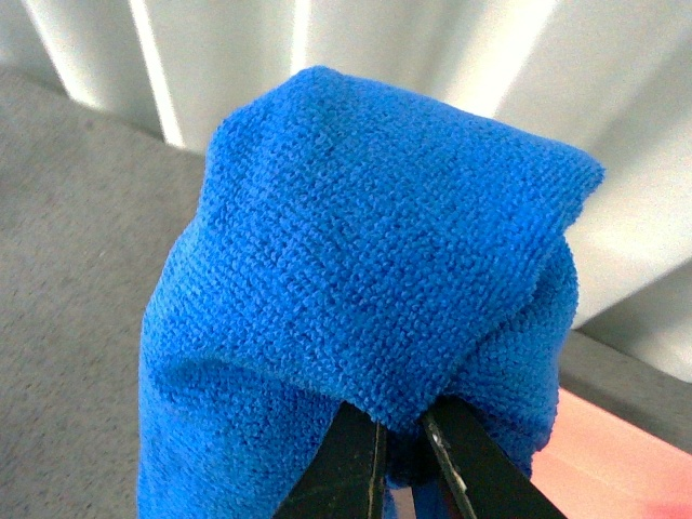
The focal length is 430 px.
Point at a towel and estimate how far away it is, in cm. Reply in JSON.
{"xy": [368, 271], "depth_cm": 7.7}
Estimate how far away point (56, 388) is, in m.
0.38
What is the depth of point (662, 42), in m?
0.25
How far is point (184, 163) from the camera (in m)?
0.54
